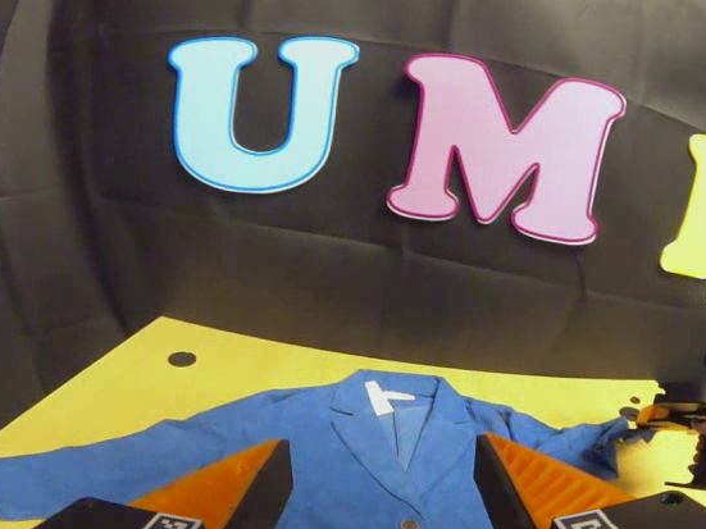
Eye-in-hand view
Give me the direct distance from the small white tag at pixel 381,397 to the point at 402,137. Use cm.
47.9 centimetres.
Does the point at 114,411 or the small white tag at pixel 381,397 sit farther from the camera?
The small white tag at pixel 381,397.
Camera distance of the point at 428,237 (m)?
0.673 metres.
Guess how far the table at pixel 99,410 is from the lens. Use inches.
19.9 inches.
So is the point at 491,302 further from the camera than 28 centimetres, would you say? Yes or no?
Yes.
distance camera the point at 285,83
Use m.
0.609 metres.
